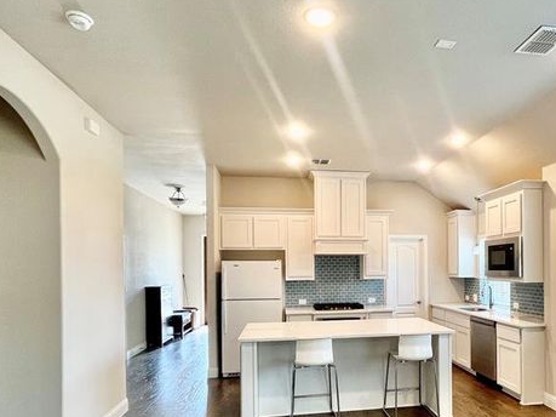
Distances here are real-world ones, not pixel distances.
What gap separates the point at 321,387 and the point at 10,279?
2718mm

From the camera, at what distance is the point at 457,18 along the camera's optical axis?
2.34 metres

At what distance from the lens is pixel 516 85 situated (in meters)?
3.05

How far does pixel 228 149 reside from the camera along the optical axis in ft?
16.7

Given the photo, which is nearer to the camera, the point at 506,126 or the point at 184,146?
the point at 506,126

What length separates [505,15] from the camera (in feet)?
7.40

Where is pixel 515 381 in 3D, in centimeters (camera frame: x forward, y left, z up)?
(381, -257, -187)

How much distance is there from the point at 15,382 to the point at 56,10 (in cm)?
245

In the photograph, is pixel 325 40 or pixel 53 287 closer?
pixel 325 40

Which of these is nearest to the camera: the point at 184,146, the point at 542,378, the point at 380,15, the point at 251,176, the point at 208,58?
the point at 380,15

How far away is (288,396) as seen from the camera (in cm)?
384

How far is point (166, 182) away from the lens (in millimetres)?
7242

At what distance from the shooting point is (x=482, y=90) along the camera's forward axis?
3.18 meters

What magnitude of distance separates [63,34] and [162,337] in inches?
250

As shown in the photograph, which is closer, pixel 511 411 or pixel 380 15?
pixel 380 15

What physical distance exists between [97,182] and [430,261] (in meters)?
4.76

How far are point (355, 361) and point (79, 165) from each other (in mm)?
3007

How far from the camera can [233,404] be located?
431 centimetres

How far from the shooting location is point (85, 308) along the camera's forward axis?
3.53 meters

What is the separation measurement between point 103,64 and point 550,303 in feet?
14.6

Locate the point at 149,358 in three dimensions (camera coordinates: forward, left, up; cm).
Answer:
(692, 207, -254)

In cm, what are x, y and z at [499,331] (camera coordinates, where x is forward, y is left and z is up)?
(418, -257, -142)

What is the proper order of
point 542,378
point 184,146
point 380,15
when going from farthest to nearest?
point 184,146
point 542,378
point 380,15
